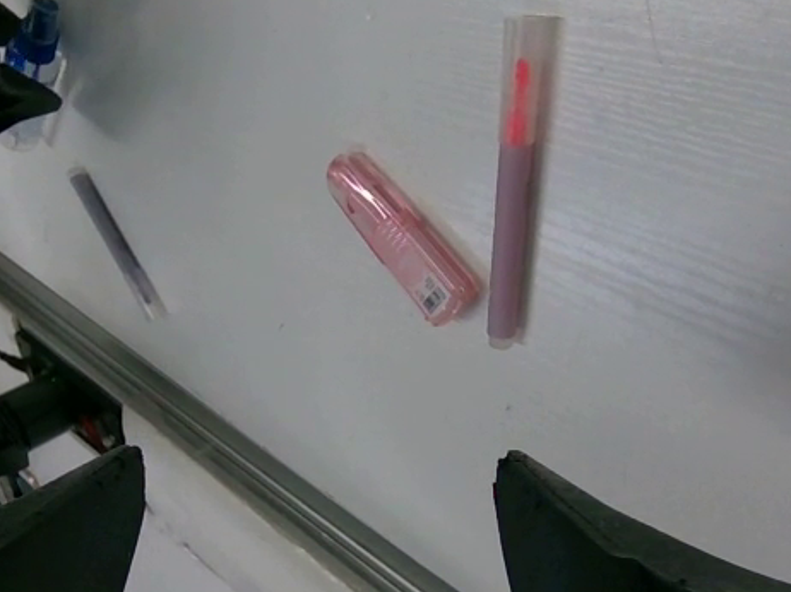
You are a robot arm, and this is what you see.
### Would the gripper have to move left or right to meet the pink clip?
right

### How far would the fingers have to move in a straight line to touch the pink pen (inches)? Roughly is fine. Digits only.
5

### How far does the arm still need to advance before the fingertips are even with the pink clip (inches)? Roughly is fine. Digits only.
6

